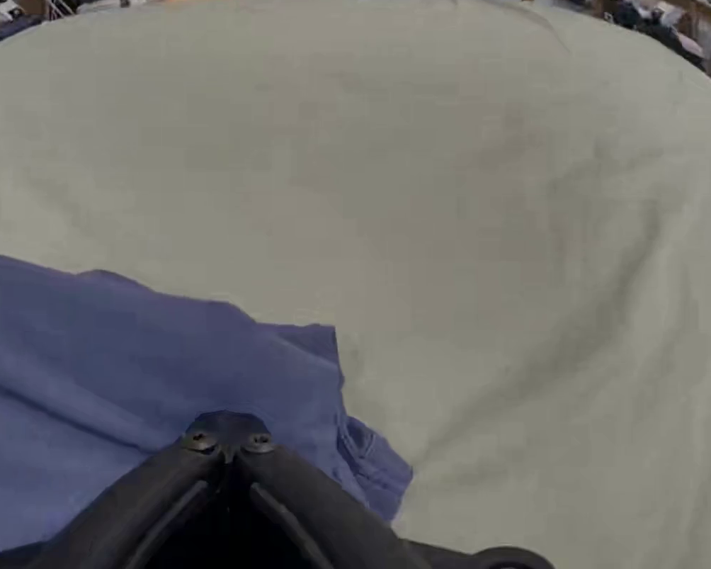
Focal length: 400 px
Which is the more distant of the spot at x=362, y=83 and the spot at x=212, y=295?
the spot at x=362, y=83
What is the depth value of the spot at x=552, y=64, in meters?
0.400 m
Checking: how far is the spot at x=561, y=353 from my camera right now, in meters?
0.159 m
